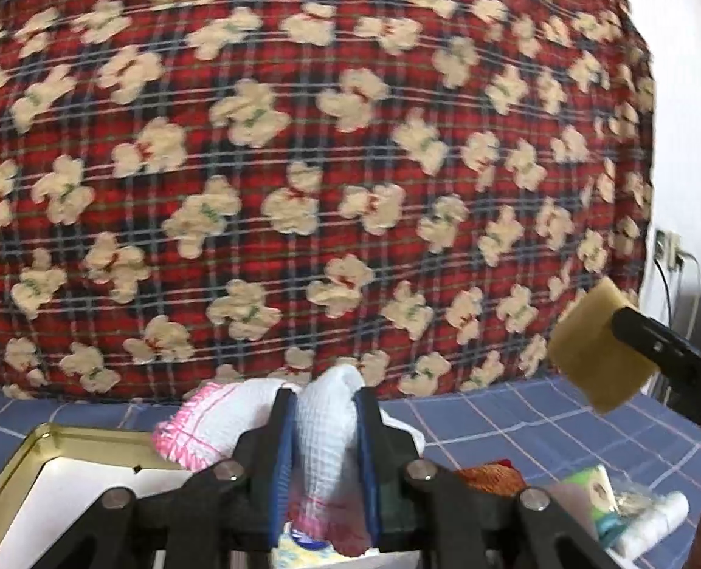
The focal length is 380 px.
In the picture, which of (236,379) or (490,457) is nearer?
(490,457)

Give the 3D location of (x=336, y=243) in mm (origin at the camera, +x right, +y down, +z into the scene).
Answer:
(-15, -45, 403)

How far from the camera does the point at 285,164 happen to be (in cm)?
36.0

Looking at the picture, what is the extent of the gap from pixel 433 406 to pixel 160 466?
341 mm

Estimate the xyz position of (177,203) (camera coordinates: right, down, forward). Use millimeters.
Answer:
(-168, -82, 331)

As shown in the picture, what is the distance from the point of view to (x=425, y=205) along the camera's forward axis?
0.429 metres

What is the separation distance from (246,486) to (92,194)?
0.352 metres

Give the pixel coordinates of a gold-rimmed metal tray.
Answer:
(5, 489)

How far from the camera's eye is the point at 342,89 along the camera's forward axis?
0.356 m

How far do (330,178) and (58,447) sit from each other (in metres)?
0.385

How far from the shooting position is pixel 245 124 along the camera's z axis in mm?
335

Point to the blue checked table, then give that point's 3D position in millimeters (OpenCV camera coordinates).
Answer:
(519, 425), at (221, 177, 419)

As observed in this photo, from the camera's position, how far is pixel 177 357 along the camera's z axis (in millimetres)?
374

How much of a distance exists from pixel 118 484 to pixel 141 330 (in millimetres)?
170

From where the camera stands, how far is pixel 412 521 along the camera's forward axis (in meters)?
0.065

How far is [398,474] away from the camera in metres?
0.077

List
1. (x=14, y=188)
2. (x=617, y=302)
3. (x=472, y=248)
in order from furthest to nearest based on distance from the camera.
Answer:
(x=472, y=248) > (x=14, y=188) > (x=617, y=302)

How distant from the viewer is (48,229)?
28.7 cm

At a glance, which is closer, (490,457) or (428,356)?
(490,457)
